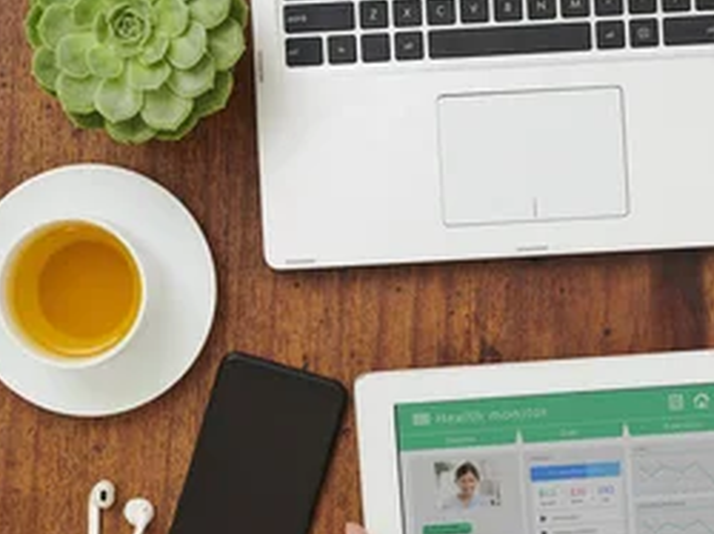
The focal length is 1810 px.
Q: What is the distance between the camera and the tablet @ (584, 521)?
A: 102.3 cm
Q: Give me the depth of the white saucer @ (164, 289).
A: 103.5 cm
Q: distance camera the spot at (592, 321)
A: 104.5 cm
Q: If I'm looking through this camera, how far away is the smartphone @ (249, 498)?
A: 103.5 cm
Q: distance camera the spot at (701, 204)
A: 103.3 cm
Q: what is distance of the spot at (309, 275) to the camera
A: 104.4 cm
